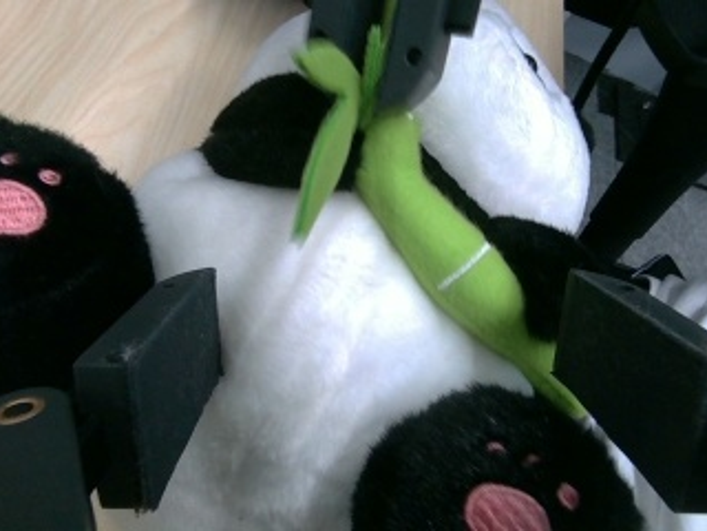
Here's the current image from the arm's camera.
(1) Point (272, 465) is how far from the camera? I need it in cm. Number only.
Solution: 10.1
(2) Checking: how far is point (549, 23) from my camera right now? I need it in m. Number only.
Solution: 0.350
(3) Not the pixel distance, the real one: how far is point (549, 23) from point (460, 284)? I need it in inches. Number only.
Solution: 12.8
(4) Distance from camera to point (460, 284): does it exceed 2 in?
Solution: Yes.
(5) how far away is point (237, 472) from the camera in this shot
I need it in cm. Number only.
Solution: 9.7
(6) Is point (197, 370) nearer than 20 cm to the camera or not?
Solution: Yes.
